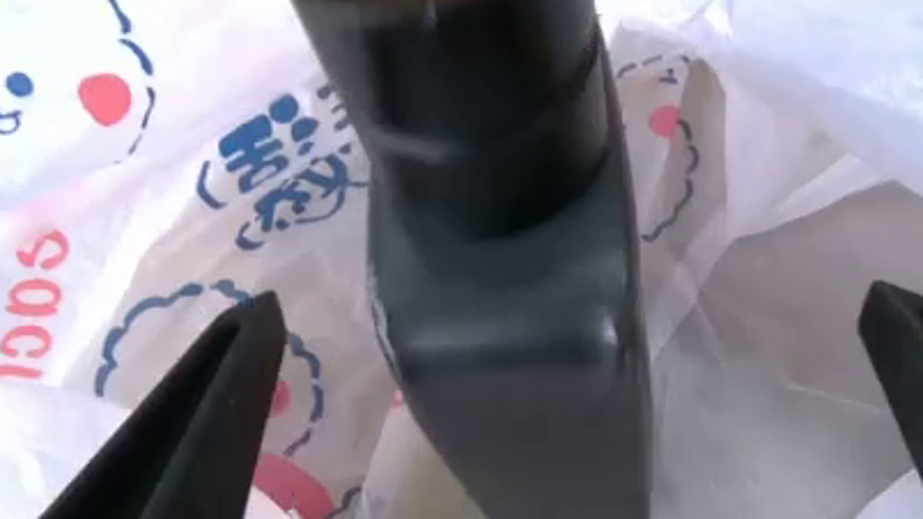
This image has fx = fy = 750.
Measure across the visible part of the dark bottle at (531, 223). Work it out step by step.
Physical span ≈ 3.4 cm
Edge pixels: (368, 255), (632, 204)
Span in the image = √((632 - 368)² + (255 - 204)²) = 269 px
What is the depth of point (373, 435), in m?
0.18
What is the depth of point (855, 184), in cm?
19.4
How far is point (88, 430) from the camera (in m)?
0.15
